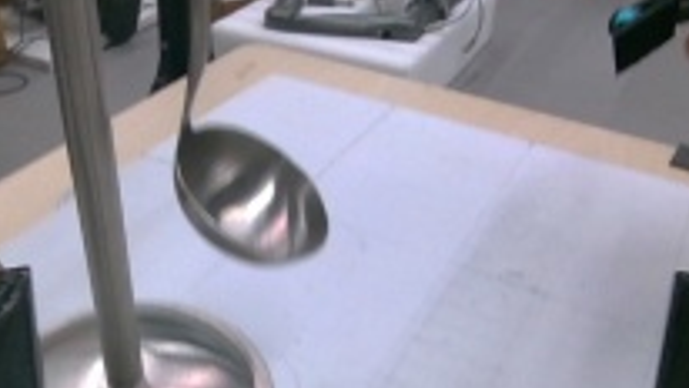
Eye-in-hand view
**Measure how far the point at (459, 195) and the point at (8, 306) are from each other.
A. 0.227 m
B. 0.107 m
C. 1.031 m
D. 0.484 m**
D. 0.484 m

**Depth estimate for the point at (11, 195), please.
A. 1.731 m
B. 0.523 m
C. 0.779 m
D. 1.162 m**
B. 0.523 m

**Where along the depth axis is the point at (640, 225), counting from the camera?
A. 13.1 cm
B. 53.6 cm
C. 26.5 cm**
B. 53.6 cm

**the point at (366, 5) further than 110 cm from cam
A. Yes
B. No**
A. Yes

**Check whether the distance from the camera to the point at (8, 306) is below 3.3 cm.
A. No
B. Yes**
A. No

